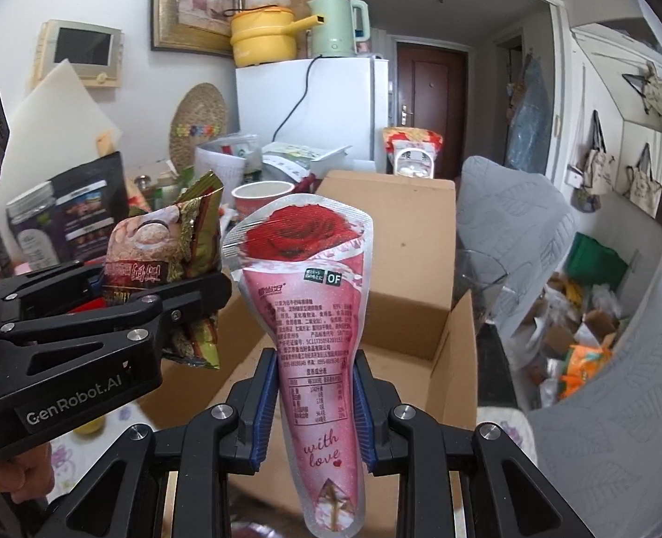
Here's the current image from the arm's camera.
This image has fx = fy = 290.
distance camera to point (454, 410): 17.8 centimeters.
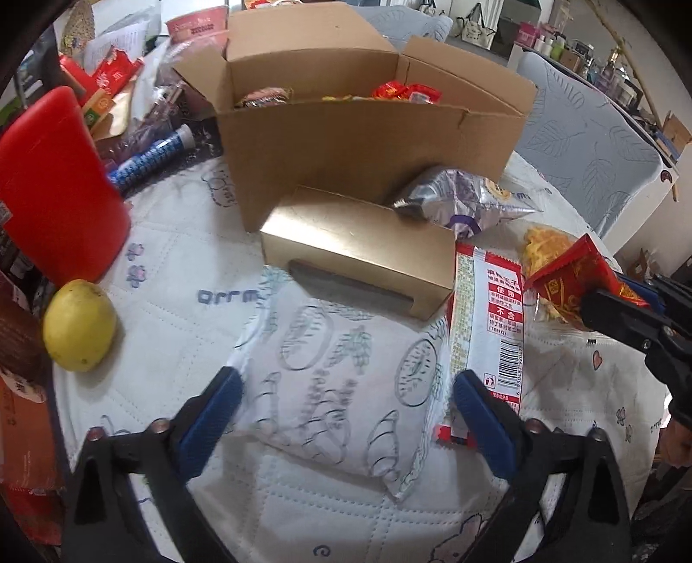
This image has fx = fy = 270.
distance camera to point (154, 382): 11.6 centimeters.
